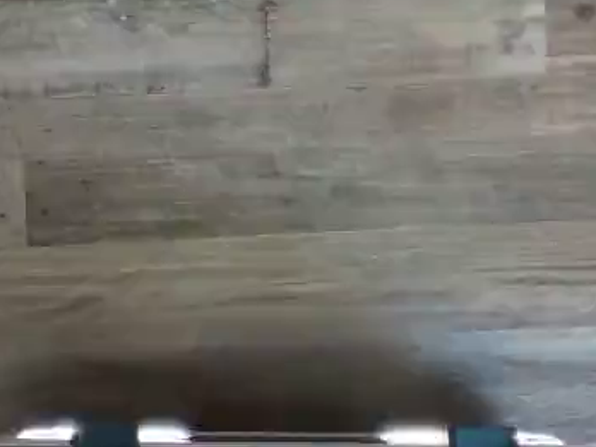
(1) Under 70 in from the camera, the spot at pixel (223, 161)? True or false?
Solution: True.
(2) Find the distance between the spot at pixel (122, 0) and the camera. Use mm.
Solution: 1002 mm.
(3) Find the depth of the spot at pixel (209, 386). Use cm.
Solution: 97.6 cm.
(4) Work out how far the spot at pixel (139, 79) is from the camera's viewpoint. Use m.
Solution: 0.997 m.
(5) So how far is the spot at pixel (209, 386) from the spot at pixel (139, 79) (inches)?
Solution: 11.9 in.
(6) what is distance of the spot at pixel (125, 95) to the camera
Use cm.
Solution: 99.5 cm.
